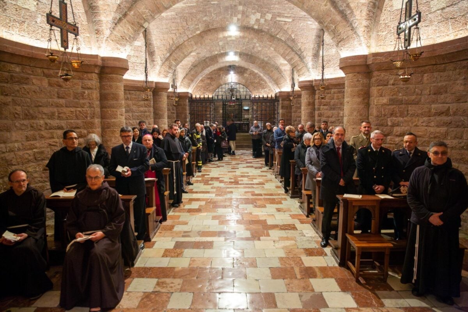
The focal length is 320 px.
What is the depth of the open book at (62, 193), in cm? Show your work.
Edge pixels: (51, 194), (75, 193)
Real span ≈ 34.0 cm
Span in the image = √((75 - 51)² + (194 - 193)²) = 24 px
Depth = focal length × real span / span in the image = 320 × 34.0 / 24 = 453.3 cm
